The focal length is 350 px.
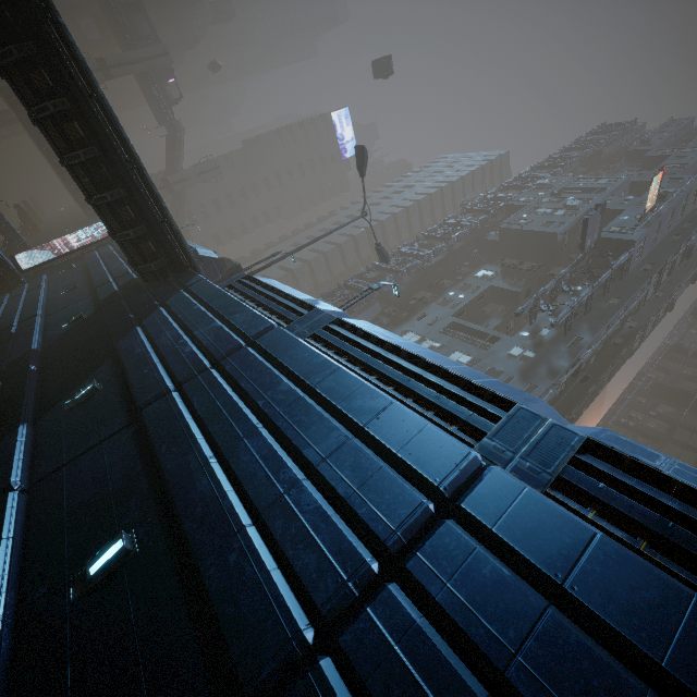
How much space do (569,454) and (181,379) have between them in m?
7.59

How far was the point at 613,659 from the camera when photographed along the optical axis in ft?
9.52

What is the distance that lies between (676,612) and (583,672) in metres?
0.98

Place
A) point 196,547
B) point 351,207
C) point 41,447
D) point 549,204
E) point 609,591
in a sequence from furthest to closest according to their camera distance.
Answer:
point 351,207 > point 549,204 > point 41,447 > point 196,547 > point 609,591

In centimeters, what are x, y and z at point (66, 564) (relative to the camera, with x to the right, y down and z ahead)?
(-418, 321, 518)

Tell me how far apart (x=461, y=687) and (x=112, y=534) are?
205 inches

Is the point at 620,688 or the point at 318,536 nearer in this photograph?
the point at 620,688

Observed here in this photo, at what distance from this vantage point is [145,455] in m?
6.59

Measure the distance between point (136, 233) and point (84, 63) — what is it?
4.91m

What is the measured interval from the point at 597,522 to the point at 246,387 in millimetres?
5939

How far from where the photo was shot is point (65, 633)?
439cm

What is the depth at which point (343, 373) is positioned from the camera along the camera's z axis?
663 centimetres

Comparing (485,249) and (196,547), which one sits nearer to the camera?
(196,547)

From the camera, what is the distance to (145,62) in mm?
45281

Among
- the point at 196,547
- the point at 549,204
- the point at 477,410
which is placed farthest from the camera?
the point at 549,204

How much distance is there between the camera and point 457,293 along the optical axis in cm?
3412

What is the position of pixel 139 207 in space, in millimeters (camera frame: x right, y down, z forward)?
(-7635, -5163, 12758)

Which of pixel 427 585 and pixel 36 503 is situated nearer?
pixel 427 585

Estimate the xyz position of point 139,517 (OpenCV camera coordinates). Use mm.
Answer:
(-3289, 2671, 5496)

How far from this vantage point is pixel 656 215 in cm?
3006

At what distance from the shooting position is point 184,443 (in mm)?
6250

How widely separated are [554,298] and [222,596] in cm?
3187

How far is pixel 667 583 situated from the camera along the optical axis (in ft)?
10.3
